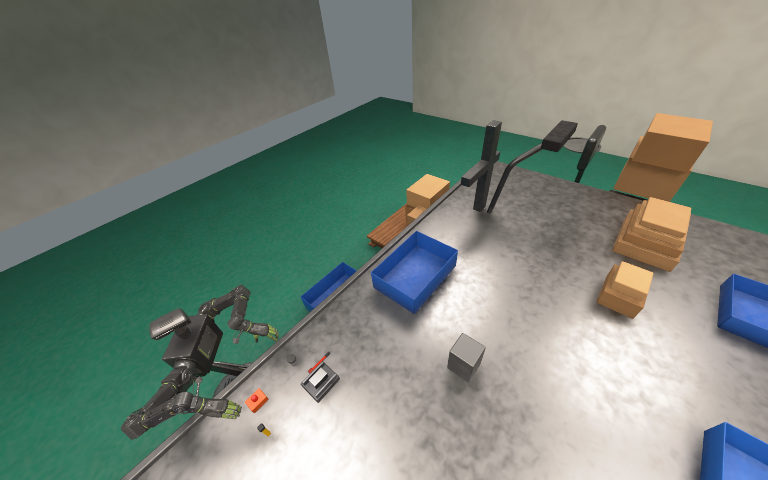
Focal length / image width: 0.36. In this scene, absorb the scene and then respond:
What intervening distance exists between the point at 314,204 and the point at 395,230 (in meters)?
1.578

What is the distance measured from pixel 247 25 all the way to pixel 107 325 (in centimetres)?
630.1

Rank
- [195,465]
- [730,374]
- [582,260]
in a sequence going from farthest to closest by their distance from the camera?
[582,260] → [730,374] → [195,465]

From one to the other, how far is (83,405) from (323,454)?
267.7 cm

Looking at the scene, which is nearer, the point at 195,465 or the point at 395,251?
the point at 195,465

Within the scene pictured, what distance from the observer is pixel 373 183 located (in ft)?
16.404

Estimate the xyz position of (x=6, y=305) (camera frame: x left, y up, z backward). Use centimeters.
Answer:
(463.3, -80.4, -361.4)

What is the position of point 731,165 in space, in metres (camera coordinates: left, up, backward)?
(-4.992, 1.070, -4.230)

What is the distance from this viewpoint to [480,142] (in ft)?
19.004

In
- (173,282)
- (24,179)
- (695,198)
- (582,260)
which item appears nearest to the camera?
(582,260)

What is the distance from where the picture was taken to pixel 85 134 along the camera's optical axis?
5.094 m

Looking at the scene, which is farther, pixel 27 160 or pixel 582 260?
pixel 27 160

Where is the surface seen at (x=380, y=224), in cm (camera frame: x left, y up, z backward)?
(4.7, 20.8, -394.4)

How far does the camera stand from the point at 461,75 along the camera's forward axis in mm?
6002

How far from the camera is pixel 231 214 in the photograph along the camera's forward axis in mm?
4657

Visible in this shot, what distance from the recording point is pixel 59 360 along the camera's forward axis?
9.867 ft

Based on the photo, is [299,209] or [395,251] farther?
[299,209]

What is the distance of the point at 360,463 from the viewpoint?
148.9 centimetres

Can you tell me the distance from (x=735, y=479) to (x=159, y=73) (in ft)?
27.203

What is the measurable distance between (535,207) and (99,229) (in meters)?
6.211

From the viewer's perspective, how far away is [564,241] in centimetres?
250.0

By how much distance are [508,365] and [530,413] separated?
0.265 m

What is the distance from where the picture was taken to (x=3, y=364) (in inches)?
119.04
